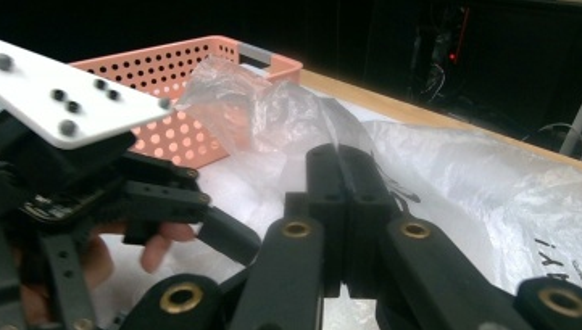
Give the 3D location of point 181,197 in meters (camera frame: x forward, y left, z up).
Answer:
(0.205, 0.063, -0.019)

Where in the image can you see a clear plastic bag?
(265, 108)

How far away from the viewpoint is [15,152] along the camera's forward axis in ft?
0.483

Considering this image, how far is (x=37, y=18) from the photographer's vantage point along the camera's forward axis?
0.714 meters

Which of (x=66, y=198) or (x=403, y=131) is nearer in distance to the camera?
(x=66, y=198)

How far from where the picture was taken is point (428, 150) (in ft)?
1.236

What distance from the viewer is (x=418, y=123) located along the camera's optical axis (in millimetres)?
487

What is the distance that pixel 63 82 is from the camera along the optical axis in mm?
155

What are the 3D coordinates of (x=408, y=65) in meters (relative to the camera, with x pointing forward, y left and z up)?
(1.804, -0.618, 0.524)

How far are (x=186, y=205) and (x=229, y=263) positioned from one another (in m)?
0.089

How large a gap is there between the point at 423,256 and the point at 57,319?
0.489 ft

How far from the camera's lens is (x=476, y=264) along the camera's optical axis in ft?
0.832

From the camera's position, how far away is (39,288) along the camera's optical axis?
155 millimetres

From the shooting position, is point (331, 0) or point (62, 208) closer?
point (62, 208)

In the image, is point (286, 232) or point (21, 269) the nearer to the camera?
point (286, 232)

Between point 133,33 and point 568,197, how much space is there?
0.911 meters

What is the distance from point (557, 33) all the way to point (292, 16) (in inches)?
41.60

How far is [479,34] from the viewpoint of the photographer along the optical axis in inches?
64.98
